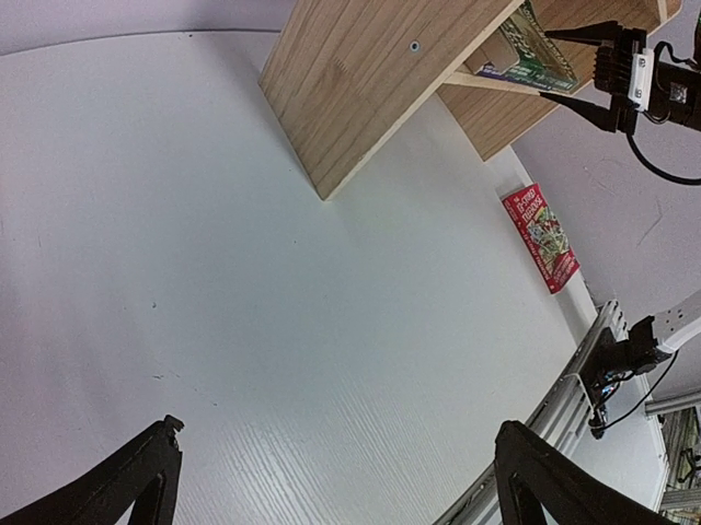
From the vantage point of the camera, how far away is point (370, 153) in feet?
1.172

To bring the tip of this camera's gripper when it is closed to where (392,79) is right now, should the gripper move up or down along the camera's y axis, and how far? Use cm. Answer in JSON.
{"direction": "up", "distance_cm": 20.7}

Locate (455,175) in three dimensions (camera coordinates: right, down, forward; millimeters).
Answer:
(188, -133, 584)

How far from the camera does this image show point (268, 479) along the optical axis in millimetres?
281

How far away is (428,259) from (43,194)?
1.478 feet

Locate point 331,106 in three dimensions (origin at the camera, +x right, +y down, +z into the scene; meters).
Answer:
(-0.010, -0.157, 0.368)

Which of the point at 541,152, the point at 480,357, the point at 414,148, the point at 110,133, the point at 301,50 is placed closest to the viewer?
the point at 110,133

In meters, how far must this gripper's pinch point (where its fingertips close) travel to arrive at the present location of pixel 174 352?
0.243

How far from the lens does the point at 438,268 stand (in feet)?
1.573

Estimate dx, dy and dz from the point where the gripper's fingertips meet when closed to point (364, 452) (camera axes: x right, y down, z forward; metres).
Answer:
(0.023, 0.140, 0.240)

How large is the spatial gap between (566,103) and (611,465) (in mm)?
676

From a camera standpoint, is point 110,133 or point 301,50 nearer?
point 110,133

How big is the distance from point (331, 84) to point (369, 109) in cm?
6.0

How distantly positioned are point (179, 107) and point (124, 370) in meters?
0.294

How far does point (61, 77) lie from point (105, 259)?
0.818 ft

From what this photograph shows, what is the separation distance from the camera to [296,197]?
41.3 centimetres

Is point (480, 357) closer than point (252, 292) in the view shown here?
No

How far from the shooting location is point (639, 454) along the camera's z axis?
1.924 feet

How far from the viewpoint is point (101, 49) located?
358 millimetres

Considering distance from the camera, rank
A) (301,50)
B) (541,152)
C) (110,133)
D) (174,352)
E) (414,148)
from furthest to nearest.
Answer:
(541,152)
(414,148)
(301,50)
(110,133)
(174,352)

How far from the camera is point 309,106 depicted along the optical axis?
393mm

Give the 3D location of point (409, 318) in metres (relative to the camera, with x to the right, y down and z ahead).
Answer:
(0.079, 0.072, 0.423)

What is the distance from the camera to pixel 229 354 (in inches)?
12.28

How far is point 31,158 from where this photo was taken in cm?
27.6

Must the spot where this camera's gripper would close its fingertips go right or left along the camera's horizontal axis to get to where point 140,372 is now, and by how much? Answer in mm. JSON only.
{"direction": "left", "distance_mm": 165}

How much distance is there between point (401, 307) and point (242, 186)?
223 mm

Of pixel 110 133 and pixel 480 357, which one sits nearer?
pixel 110 133
